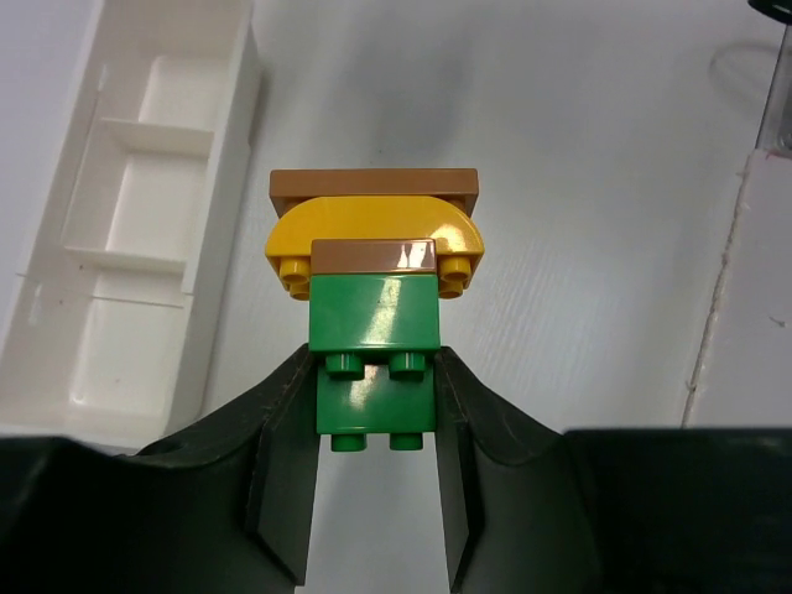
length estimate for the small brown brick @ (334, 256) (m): 0.033
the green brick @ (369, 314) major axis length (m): 0.033
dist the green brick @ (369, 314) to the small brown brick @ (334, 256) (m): 0.019
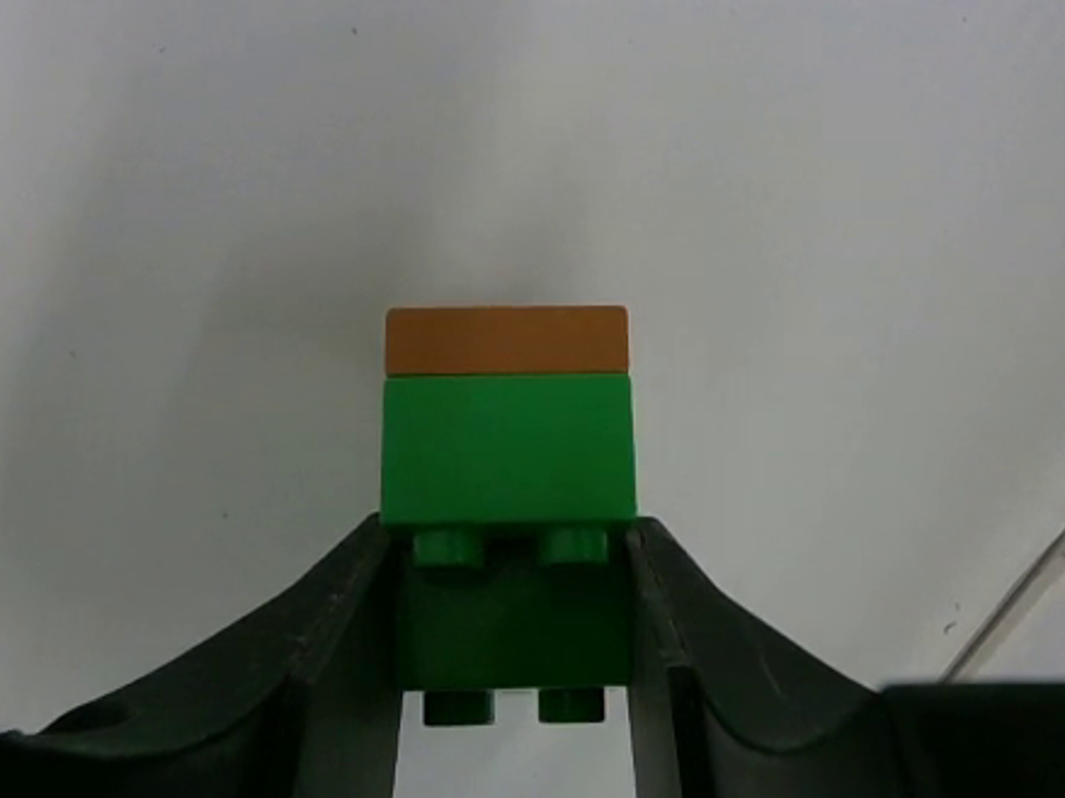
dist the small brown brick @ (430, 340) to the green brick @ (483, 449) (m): 0.016
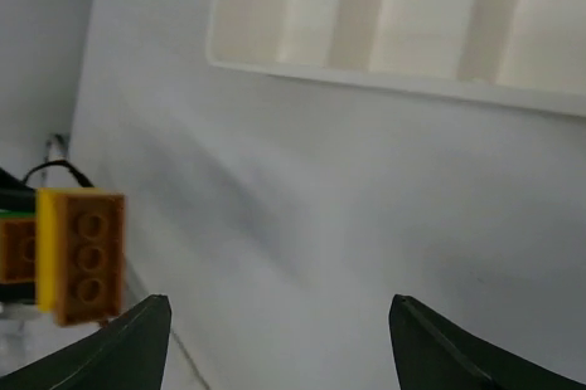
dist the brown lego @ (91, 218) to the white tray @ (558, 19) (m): 0.233
